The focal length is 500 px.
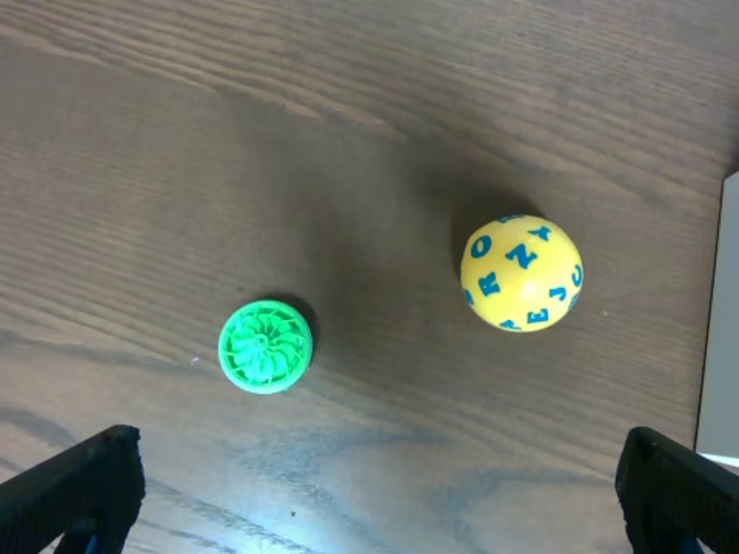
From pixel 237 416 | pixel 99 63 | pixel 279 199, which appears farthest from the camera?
pixel 99 63

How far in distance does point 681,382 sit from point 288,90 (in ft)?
1.040

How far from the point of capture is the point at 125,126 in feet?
1.098

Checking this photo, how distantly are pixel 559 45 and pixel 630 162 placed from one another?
0.101 metres

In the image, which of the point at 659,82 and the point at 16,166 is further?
the point at 659,82

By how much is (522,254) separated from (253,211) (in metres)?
0.170

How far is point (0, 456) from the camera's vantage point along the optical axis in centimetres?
28.2

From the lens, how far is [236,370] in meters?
0.274

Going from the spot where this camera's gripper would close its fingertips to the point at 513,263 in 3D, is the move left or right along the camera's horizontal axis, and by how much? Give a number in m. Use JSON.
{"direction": "right", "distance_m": 0.073}

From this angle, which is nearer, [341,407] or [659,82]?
[341,407]

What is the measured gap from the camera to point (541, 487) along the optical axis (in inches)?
11.25

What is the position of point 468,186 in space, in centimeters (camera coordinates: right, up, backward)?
(6.6, 6.0, -33.1)

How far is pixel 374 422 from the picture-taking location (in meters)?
0.292

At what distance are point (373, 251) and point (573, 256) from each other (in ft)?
0.391

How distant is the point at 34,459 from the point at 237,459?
115 mm

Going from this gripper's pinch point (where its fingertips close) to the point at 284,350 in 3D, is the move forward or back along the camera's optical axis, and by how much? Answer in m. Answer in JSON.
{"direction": "forward", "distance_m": 0.179}

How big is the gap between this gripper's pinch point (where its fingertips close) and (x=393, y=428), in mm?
204

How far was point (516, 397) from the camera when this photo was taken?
0.298 meters

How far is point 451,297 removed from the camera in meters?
0.312

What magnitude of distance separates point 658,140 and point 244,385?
318 millimetres

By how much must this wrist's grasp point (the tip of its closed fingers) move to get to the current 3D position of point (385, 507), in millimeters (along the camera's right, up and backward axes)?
(9, -96, -186)

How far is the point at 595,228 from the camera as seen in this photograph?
0.326 metres

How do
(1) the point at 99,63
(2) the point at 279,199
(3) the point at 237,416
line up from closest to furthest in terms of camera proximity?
(3) the point at 237,416
(2) the point at 279,199
(1) the point at 99,63

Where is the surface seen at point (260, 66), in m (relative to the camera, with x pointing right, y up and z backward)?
(-0.076, 0.147, -0.349)

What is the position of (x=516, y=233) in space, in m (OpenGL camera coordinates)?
(0.077, 0.023, -0.259)

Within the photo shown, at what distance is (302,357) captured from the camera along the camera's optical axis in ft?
0.910

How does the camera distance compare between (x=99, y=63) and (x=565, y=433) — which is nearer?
(x=565, y=433)
